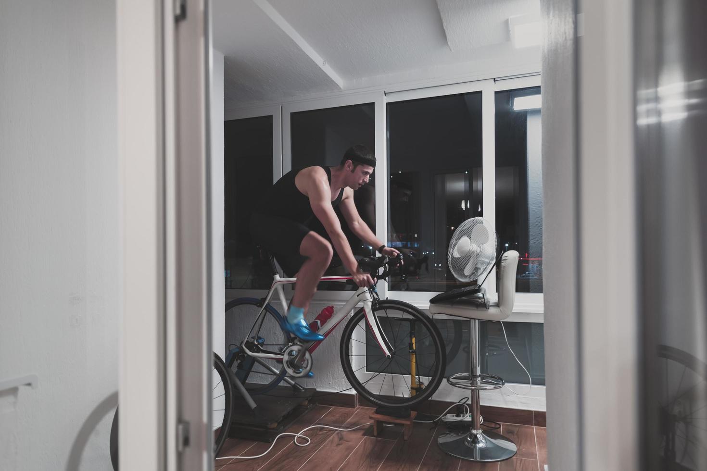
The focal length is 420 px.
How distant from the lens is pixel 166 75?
0.91 metres

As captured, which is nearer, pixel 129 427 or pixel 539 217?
pixel 129 427

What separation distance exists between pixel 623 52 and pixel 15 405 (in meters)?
1.46

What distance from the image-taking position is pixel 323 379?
3172mm

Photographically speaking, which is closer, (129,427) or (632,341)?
(632,341)

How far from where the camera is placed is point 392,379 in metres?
3.07

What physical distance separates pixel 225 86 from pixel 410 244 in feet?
5.98

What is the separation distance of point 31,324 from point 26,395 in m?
0.18

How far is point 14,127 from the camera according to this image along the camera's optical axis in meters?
1.06

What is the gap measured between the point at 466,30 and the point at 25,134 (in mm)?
2256

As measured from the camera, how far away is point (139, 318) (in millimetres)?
905

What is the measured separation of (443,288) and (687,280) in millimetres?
2524

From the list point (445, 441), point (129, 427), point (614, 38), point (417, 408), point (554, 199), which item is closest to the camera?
point (614, 38)

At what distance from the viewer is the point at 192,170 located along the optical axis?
36.0 inches

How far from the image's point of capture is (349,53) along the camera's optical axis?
279 cm

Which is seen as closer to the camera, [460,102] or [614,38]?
[614,38]

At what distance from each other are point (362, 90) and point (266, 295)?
5.68 ft

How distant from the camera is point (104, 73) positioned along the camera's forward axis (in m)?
1.02

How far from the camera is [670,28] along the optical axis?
0.54 metres

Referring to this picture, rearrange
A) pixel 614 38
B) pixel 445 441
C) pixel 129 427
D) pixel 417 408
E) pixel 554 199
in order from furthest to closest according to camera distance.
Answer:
pixel 417 408 > pixel 445 441 > pixel 554 199 > pixel 129 427 > pixel 614 38

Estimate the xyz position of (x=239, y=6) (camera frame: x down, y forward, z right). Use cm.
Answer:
(-114, 210, -57)

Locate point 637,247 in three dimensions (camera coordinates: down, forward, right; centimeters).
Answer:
(2, 56, 38)

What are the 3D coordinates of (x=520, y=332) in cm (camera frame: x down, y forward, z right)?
(65, 280, 112)
